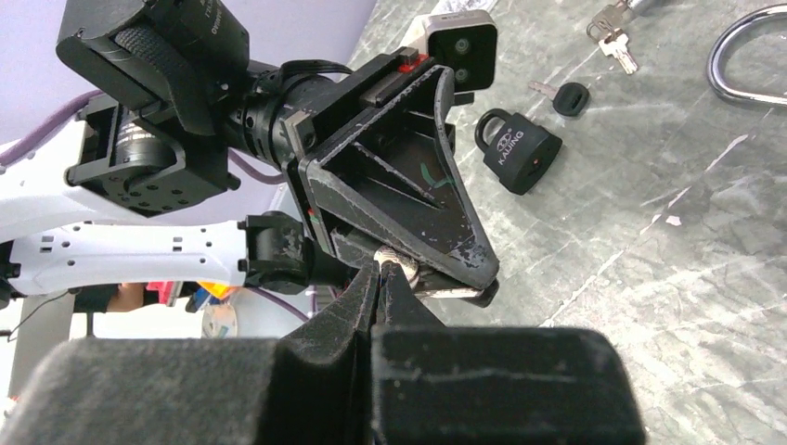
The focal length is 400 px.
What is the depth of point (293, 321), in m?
0.662
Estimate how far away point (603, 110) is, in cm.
30.8
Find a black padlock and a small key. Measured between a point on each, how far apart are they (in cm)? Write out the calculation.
Black padlock: pixel (520, 152), depth ≈ 32.9 cm
Small key: pixel (613, 44), depth ≈ 30.7 cm
Difference across the image ≈ 10.4 cm
Depth difference = 32.9 − 30.7 = 2.2 cm
Straight-line distance = √(difference across the image² + depth difference²) = √(10.4² + 2.2²) = 10.6 cm
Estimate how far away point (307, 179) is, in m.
0.168
